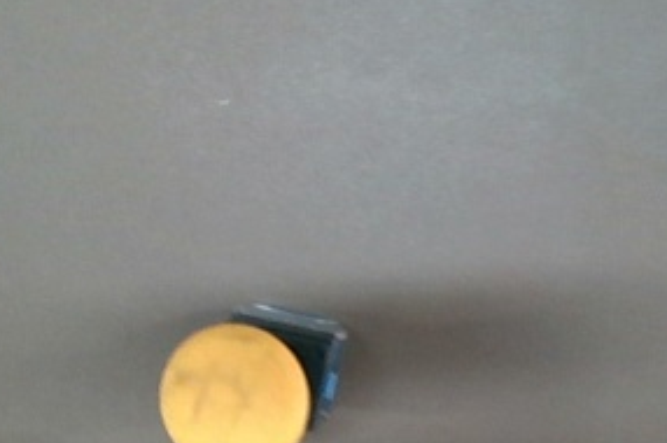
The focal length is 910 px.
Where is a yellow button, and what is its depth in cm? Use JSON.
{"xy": [236, 399], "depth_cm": 22.9}
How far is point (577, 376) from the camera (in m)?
0.302
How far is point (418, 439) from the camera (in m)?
0.306
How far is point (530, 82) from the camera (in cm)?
29.6
